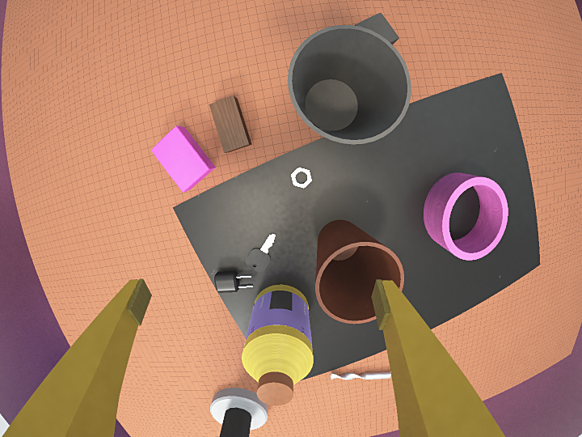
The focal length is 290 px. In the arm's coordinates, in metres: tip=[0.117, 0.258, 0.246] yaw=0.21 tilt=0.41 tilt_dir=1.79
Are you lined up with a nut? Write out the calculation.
Nut: pixel (305, 182)
Spot straight below the gripper: (280, 197)
Error right in the picture ≈ 0.028 m
Error up in the picture ≈ 0.017 m
Picture right, in the arm's axes = (cos(yaw), sin(yaw)) = (cos(0.21), sin(0.21)) = (0.978, 0.208)
Picture up, in the arm's axes = (-sin(yaw), cos(yaw)) = (-0.208, 0.978)
Move = error right × picture right + error up × picture up = 0.028 × (0.978, 0.208) + 0.017 × (-0.208, 0.978) = (0.024, 0.022) m
New position = tip + move = (0.117, 0.258) + (0.024, 0.022) = (0.141, 0.280) m
Distance to move = √(0.024² + 0.022²) = 0.033 m
Lined up (within 0.02 m)? 0.033 ≥ 0.02, so no
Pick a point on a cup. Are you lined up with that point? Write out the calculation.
Cup: pixel (352, 271)
Spot straight below the gripper: (280, 197)
Error right in the picture ≈ 0.075 m
Error up in the picture ≈ -0.073 m
Picture right, in the arm's axes = (cos(yaw), sin(yaw)) = (cos(0.21), sin(0.21)) = (0.978, 0.208)
Picture up, in the arm's axes = (-sin(yaw), cos(yaw)) = (-0.208, 0.978)
Move = error right × picture right + error up × picture up = 0.075 × (0.978, 0.208) + (-0.073) × (-0.208, 0.978) = (0.089, -0.056) m
New position = tip + move = (0.117, 0.258) + (0.089, -0.056) = (0.206, 0.202) m
Distance to move = √(0.089² + (-0.056)²) = 0.105 m
Lined up (within 0.02 m)? 0.105 ≥ 0.02, so no
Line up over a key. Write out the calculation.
Key: pixel (260, 256)
Spot straight below the gripper: (280, 197)
Error right in the picture ≈ -0.023 m
Error up in the picture ≈ -0.067 m
Picture right, in the arm's axes = (cos(yaw), sin(yaw)) = (cos(0.21), sin(0.21)) = (0.978, 0.208)
Picture up, in the arm's axes = (-sin(yaw), cos(yaw)) = (-0.208, 0.978)
Move = error right × picture right + error up × picture up = -0.023 × (0.978, 0.208) + (-0.067) × (-0.208, 0.978) = (-0.009, -0.070) m
New position = tip + move = (0.117, 0.258) + (-0.009, -0.070) = (0.108, 0.188) m
Distance to move = √((-0.009)² + (-0.070)²) = 0.071 m
Lined up already (within 0.02 m)? 0.071 ≥ 0.02, so no
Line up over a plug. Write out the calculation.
Plug: pixel (229, 282)
Spot straight below the gripper: (280, 197)
Error right in the picture ≈ -0.057 m
Error up in the picture ≈ -0.092 m
Picture right, in the arm's axes = (cos(yaw), sin(yaw)) = (cos(0.21), sin(0.21)) = (0.978, 0.208)
Picture up, in the arm's axes = (-sin(yaw), cos(yaw)) = (-0.208, 0.978)
Move = error right × picture right + error up × picture up = -0.057 × (0.978, 0.208) + (-0.092) × (-0.208, 0.978) = (-0.037, -0.102) m
New position = tip + move = (0.117, 0.258) + (-0.037, -0.102) = (0.080, 0.156) m
Distance to move = √((-0.037)² + (-0.102)²) = 0.109 m
Lined up already (within 0.02 m)? 0.109 ≥ 0.02, so no
